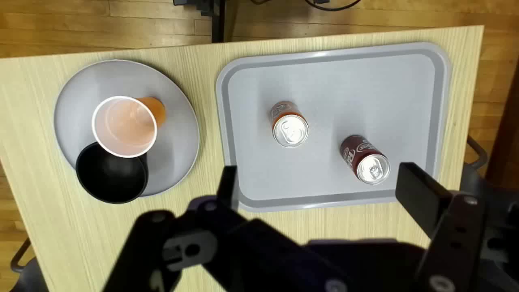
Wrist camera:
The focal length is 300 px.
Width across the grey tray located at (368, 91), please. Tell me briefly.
It measures about 16.3 inches.
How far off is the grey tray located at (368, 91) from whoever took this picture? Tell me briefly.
Somewhere near 21.4 inches.
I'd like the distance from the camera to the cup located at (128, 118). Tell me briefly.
Somewhere near 20.1 inches.
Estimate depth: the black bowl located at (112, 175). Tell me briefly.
21.4 inches from the camera.
